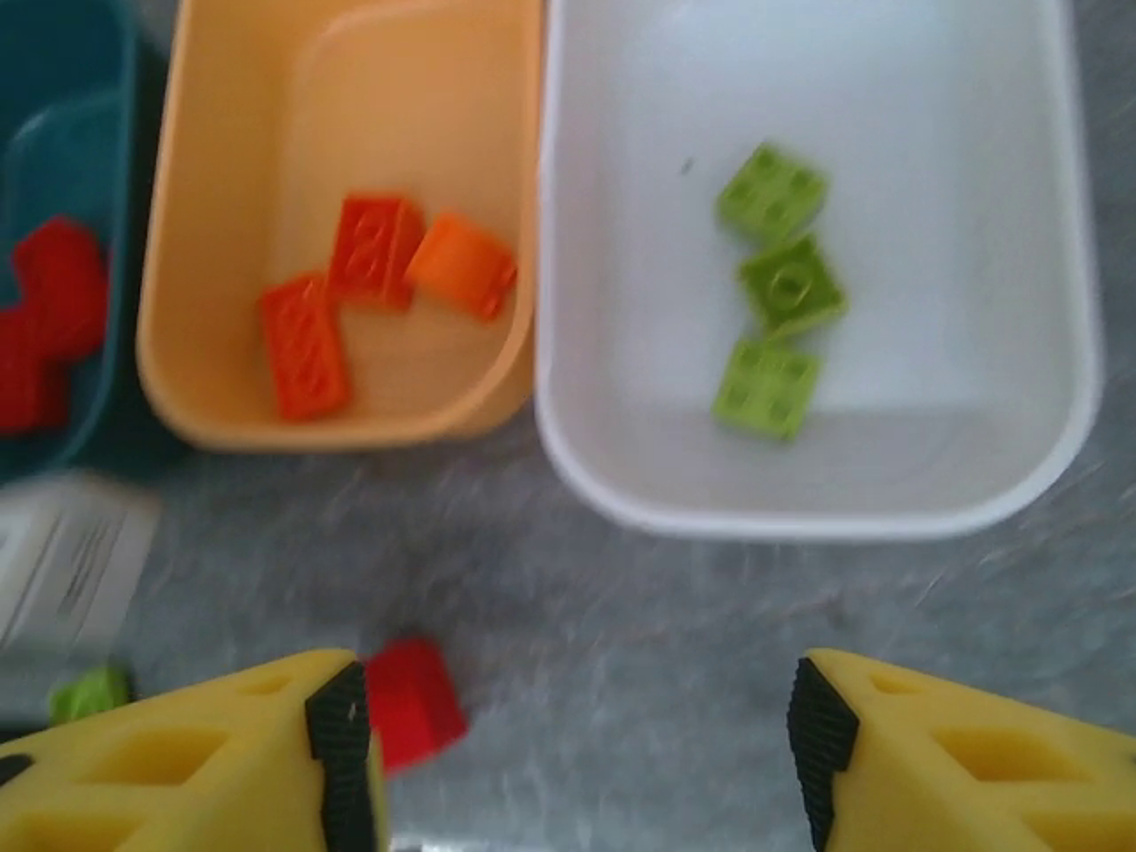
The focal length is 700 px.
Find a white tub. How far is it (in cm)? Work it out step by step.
Position in the image: (799, 515)
Edge pixels: (542, 270), (1096, 270)
Apparent size = 1096 − 542 = 554 px
Actual size ≈ 16.3 cm
Distance = focal length × actual size ÷ apparent size = 700 × 16.3 ÷ 554 = 20.6 cm
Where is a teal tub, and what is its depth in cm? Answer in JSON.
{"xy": [71, 142], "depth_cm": 38.7}
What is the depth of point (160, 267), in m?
0.281
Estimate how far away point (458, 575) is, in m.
0.292
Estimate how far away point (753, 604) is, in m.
0.262
